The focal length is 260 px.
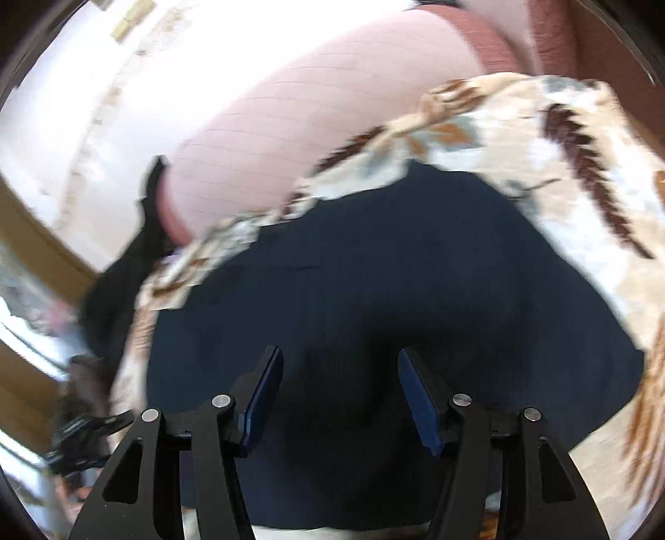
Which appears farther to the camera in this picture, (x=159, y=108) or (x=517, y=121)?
(x=159, y=108)

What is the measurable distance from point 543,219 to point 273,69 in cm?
41.3

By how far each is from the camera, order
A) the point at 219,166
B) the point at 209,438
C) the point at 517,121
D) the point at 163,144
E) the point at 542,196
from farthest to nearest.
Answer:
1. the point at 163,144
2. the point at 219,166
3. the point at 517,121
4. the point at 542,196
5. the point at 209,438

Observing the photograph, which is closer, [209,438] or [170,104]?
[209,438]

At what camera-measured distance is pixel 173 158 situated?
15.08 inches

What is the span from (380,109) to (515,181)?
0.686 feet

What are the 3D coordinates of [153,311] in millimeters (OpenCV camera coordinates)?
(-371, 53, 423)

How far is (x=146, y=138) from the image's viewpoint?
465mm

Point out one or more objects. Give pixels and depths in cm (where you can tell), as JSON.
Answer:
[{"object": "dark cloth", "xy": [125, 283], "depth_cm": 46.7}, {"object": "blanket", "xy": [561, 146]}]

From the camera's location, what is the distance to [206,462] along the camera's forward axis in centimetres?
4.7

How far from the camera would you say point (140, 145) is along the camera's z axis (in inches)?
18.69

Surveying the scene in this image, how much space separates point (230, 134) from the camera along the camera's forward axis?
33.3 centimetres

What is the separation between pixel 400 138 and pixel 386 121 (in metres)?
0.046

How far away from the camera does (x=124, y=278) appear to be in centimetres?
47.0

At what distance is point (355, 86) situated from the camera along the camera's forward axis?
0.896 feet

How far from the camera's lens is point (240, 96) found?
31.4cm

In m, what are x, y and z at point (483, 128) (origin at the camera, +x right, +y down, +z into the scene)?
(0.165, -0.176, 0.213)

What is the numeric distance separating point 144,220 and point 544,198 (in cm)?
66.6
